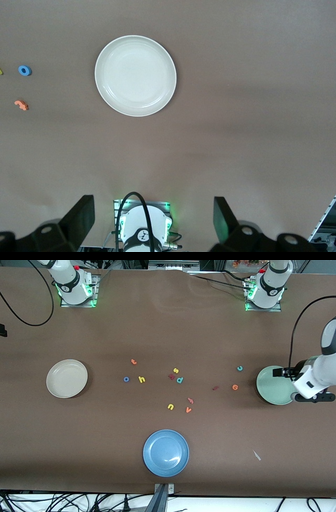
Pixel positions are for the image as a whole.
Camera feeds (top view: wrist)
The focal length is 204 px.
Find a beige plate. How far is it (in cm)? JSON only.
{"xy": [136, 75], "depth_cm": 51.4}
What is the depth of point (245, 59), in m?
0.502
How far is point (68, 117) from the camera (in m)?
0.566
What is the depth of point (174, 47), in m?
0.488
